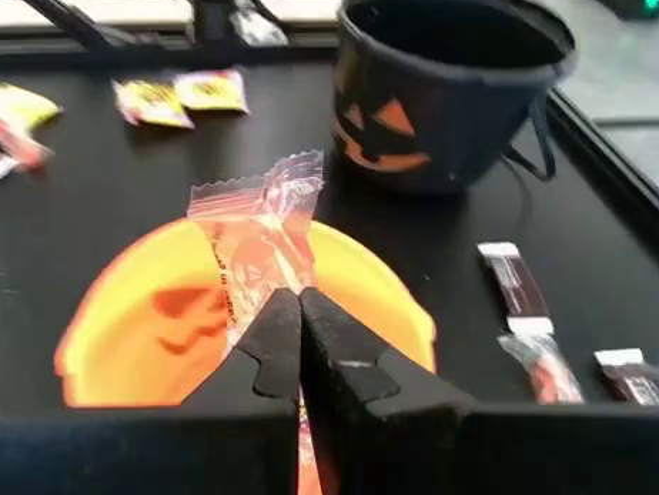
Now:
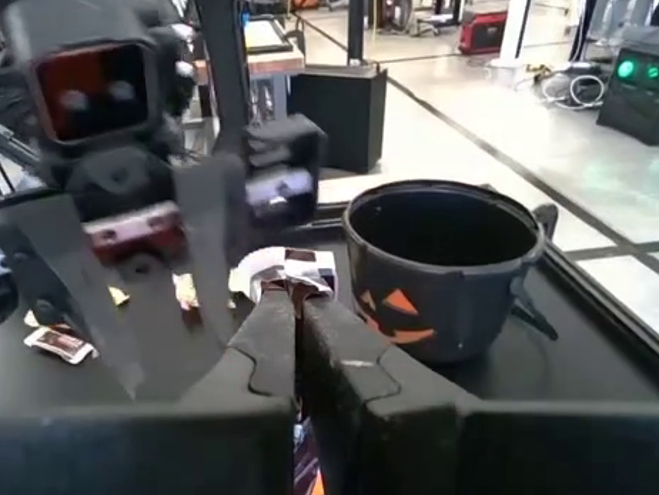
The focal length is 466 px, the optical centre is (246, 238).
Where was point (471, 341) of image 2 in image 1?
[463, 173]
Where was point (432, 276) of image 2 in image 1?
[444, 81]
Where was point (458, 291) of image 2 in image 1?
[469, 104]
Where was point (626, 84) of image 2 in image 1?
out of view
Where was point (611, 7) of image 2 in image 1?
out of view
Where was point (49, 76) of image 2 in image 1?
moved
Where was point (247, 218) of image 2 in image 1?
moved
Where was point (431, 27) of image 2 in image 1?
out of view
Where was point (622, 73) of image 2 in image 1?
out of view
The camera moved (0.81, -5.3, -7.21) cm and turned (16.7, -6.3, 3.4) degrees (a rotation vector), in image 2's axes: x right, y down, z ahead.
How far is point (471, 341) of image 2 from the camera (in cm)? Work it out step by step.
Match in image 1: (463, 173)
Lens distortion: small
Without the rotation = (463, 173) rotated by (-16.7, 6.3, -3.4) degrees = (528, 295)
Parallax in x = 528 - 471 = 57 px
Pixels from centre = 528 - 246 = 282 px
Depth = (focal length * move right - pixels from centre * move ahead) / parallax = (466 * 0.81 - 282 * (-7.21)) / 57 = (377.46 - (-2033.22)) / 57 = 2410.68 / 57 = 42.3 cm
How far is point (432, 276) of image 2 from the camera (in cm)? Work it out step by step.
Match in image 1: (444, 81)
Lens distortion: small
Without the rotation = (444, 81) rotated by (-16.7, 6.3, -3.4) degrees = (488, 205)
Parallax in y = 205 - 276 = -71 px
Pixels from centre = 205 - 238 = -33 px
Depth = (focal length * move down - pixels from centre * move ahead) / parallax = (466 * (-5.3) - (-33) * (-7.21)) / (-71) = (-2469.8 - 237.93) / (-71) = -2707.73 / (-71) = 38.1 cm
